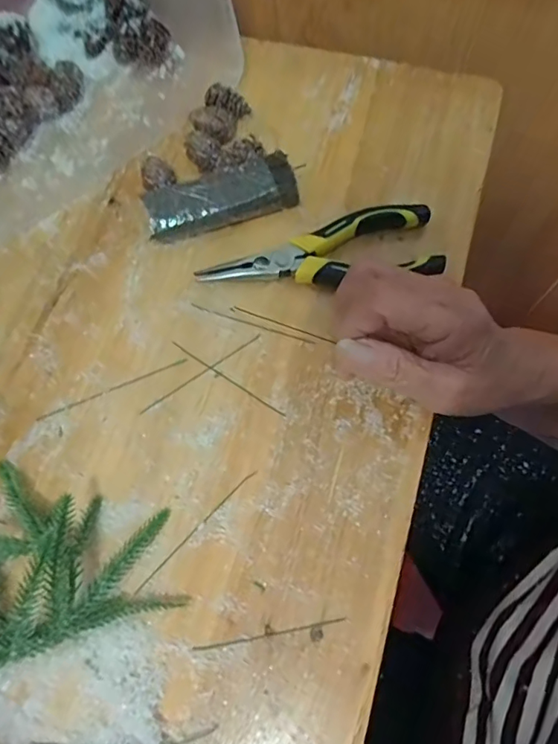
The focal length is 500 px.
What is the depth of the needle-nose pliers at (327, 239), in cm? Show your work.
Edge pixels: (194, 274), (445, 257)
Actual size across the view ~ 17.0 cm
Size in pixels = sqrt((445 - 194)**2 + (274 - 257)**2) = 252 px
Depth = focal length * actual size / size in pixels = 500 * 17.0 / 252 = 33.7 cm
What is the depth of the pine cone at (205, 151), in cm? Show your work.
Edge pixels: (201, 132), (201, 173)
Actual size across the view ~ 3.0 cm
Size in pixels = 173 - 132 = 41 px
Depth = focal length * actual size / size in pixels = 500 * 3.0 / 41 = 36.6 cm
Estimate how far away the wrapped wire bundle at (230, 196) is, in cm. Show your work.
Edge pixels: (148, 218), (295, 176)
Actual size across the view ~ 10.7 cm
Size in pixels = sqrt((295 - 148)**2 + (218 - 176)**2) = 153 px
Depth = focal length * actual size / size in pixels = 500 * 10.7 / 153 = 35.0 cm
